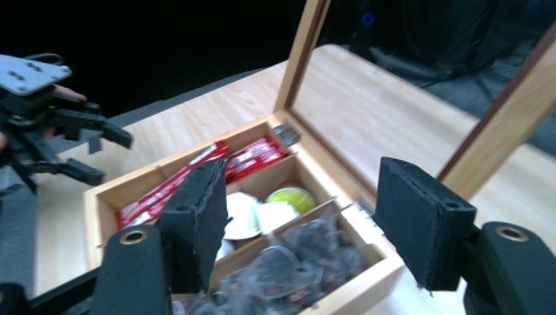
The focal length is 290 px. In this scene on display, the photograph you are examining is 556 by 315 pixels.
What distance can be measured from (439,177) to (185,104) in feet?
1.476

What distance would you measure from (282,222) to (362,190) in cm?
7.9

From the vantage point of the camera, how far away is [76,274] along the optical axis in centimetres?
31.8

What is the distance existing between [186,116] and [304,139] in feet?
0.893

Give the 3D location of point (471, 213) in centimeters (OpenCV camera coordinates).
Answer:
(4.7, 1.4, 6.8)

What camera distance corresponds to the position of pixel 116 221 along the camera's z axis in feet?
1.037

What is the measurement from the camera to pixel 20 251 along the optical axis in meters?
1.108

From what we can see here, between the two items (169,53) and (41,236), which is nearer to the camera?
(41,236)

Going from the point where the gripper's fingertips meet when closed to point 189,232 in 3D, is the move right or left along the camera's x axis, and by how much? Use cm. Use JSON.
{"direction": "left", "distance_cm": 3.0}

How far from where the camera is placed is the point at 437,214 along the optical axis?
0.070 metres

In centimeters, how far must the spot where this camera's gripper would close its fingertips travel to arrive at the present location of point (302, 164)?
19.1

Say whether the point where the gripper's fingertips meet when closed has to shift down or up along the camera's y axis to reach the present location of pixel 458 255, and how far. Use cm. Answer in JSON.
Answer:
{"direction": "down", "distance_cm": 1.8}

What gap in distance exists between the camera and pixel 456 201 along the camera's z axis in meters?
0.072

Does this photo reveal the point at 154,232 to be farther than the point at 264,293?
No

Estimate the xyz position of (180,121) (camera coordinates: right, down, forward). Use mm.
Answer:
(-168, -62, 494)

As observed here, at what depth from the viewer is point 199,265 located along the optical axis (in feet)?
0.236

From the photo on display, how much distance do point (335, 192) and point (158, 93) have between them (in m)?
1.287

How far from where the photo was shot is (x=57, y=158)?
0.998ft

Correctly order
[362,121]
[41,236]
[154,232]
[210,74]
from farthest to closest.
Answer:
[210,74] → [41,236] → [362,121] → [154,232]

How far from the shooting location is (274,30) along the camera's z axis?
1.408m

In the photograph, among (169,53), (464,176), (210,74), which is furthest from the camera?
(210,74)

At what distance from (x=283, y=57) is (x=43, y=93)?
134.3 cm

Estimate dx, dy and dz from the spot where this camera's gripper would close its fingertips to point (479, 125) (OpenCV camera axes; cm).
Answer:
(11.6, -2.6, 6.2)

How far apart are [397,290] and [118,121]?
138.4cm

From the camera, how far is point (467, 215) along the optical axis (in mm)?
69

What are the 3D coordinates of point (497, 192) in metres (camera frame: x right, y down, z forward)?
(0.262, 0.041, 0.336)
